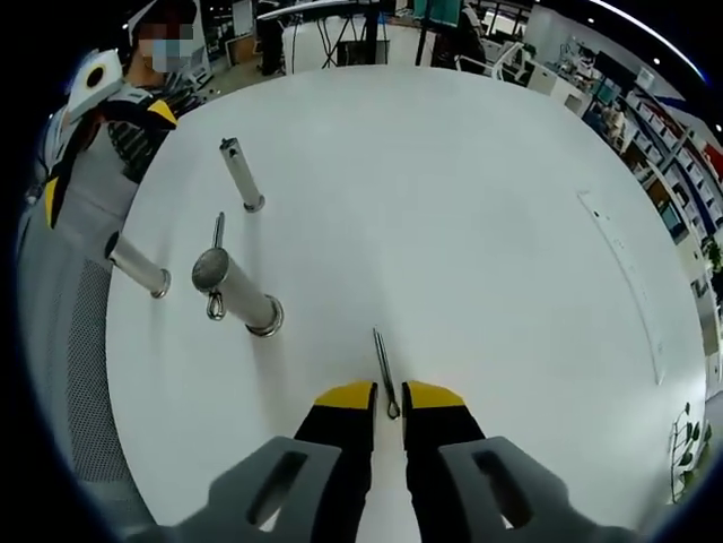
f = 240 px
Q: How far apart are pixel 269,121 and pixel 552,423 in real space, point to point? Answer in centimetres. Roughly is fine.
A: 41 centimetres
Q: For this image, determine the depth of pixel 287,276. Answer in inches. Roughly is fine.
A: 6 inches
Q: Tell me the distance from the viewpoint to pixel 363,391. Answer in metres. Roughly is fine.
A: 0.10 metres
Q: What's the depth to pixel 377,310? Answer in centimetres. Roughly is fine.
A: 14 centimetres
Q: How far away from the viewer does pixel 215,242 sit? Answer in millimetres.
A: 151 millimetres
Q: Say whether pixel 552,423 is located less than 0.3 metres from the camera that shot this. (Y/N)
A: Y
